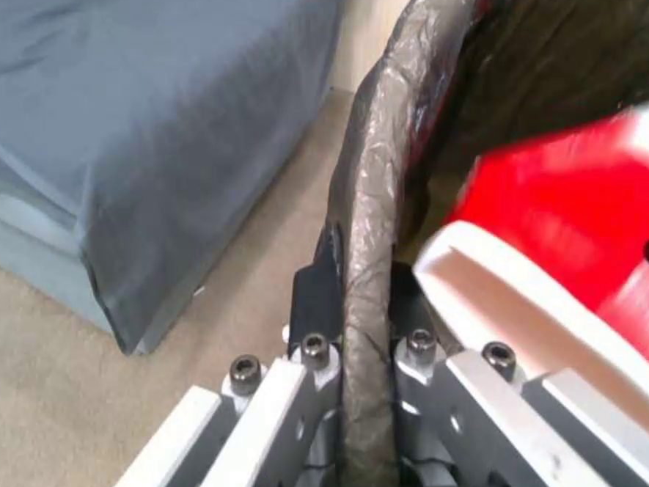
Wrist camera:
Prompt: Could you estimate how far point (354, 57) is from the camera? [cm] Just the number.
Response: 105.7

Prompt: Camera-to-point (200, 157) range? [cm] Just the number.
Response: 49.4

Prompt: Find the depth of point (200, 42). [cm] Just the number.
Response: 53.9

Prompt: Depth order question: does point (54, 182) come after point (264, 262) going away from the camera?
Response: Nope.

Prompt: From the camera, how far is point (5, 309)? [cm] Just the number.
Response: 61.4

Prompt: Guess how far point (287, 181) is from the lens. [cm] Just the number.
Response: 86.2

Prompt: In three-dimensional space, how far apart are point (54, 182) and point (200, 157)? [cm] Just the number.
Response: 17.5

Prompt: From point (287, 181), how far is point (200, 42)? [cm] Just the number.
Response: 35.7

